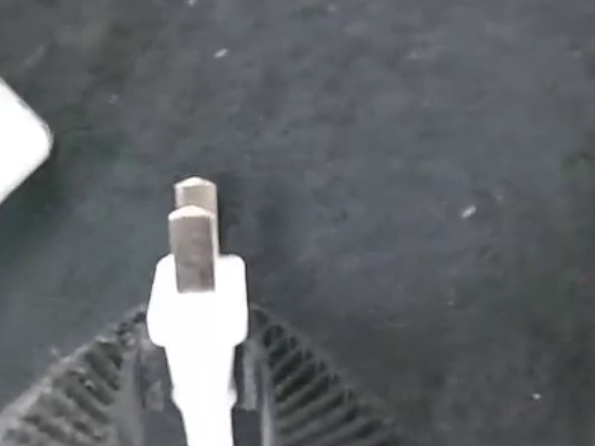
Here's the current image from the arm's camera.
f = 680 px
Tell me the distance from the viewpoint to the white two-prong plug at (198, 404).
a: 52.0 cm
b: 11.3 cm
c: 24.3 cm
d: 5.3 cm
b: 11.3 cm
Quick one: depth of the point at (436, 416)?
a: 22.4 cm
b: 12.8 cm
b: 12.8 cm
So how far away from us is the point at (344, 386) in this picture?
a: 20.9 cm
b: 10.3 cm
b: 10.3 cm
Quick one: the point at (15, 433) or the point at (497, 119), which is farther out from the camera?
a: the point at (497, 119)
b: the point at (15, 433)
a: the point at (497, 119)
